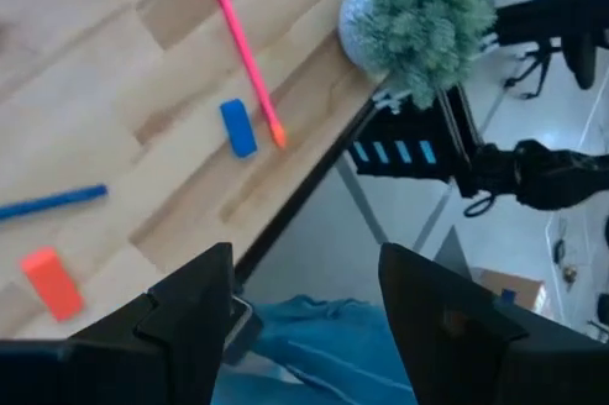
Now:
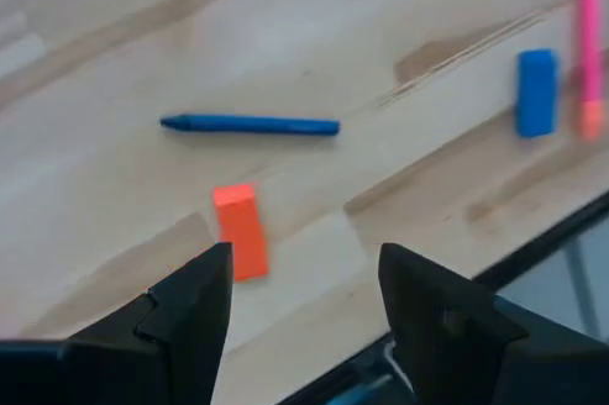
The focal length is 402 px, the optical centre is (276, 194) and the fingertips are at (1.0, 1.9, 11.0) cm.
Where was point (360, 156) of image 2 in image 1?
[129, 201]
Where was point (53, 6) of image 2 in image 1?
out of view
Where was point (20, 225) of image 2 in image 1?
out of view
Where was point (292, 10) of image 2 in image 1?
[43, 117]
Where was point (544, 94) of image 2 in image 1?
[244, 127]
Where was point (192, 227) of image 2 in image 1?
[11, 292]
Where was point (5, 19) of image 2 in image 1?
out of view
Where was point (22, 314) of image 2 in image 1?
out of view
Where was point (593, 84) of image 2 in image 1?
[273, 113]
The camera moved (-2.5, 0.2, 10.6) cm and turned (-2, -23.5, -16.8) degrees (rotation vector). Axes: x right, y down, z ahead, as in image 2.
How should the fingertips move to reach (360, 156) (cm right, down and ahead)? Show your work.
In image 1: (129, 201)
Lens distortion: small
Without the rotation = (129, 201) rotated by (2, 23.5, 16.8) degrees = (304, 170)
Shift in x = 304 − 360 = -56 px
Pixels from centre = 304 − 276 = 28 px
Depth = (focal length × move right − pixels from centre × move ahead) / shift = (402 × (-2.5) − 28 × 10.6) / (-56) = (-1005 − 296.8) / (-56) = -1301.8 / (-56) = 23.2 cm
Right of the camera = (x − centre x) × depth / focal length = (360 − 276) × 23.2 / 402 = 4.8 cm
Down from the camera = (y − centre y) × depth / focal length = (156 − 194) × 23.2 / 402 = -2.2 cm
From the fingertips = (right, down, depth) − fingertips = (4.8, -2.2, 23.2) − (1.0, 1.9, 11.0) = (3.8, -4.1, 12.2) cm
Is that point where the fingertips would close? no
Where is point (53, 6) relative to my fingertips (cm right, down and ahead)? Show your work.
In image 1: out of view, so can't triangulate
Depth by eye ≈ 16.9 cm
Right of the camera ≈ -9.5 cm
Down from the camera ≈ -8.0 cm
From the fingertips = (right, down, depth) − fingertips = (-9.5, -8.0, 16.9) − (1.0, 1.9, 11.0) = (-10.5, -9.9, 5.9) cm
Is that point where the fingertips would close? no
